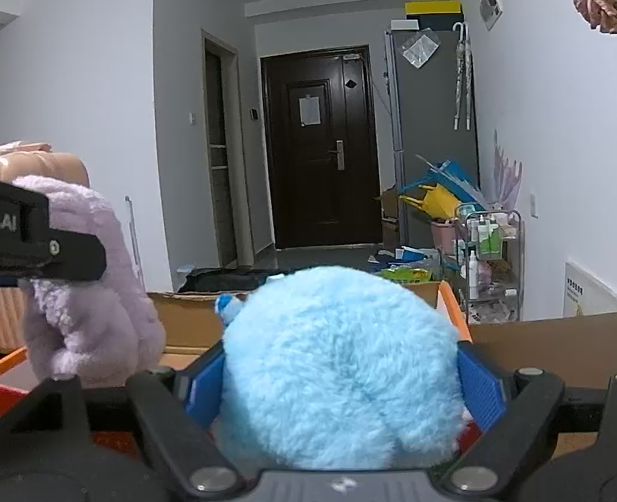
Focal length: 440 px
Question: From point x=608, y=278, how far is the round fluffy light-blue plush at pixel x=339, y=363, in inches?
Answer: About 43.7 in, straight-line.

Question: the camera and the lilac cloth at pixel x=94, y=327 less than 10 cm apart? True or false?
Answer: False

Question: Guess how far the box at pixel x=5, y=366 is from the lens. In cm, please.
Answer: 27.4 cm.

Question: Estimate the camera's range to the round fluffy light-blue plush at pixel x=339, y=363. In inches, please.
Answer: Its depth is about 4.7 in.

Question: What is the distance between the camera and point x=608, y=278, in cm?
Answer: About 93.9 cm.

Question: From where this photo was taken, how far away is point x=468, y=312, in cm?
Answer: Around 191.6 cm.

